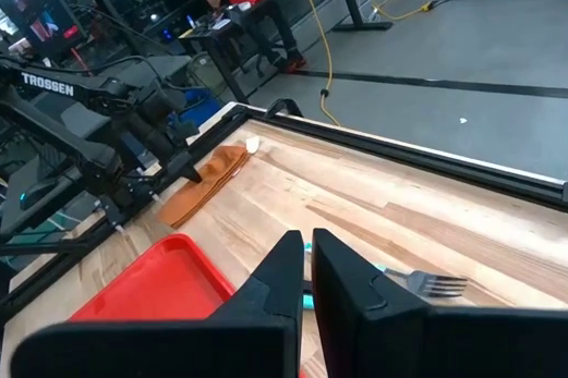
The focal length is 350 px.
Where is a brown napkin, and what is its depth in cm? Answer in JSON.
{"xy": [190, 198], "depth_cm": 75.5}
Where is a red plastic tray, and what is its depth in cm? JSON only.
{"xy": [170, 287], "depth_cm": 58.5}
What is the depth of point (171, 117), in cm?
70.2
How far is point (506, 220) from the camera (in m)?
0.40
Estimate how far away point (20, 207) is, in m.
1.12
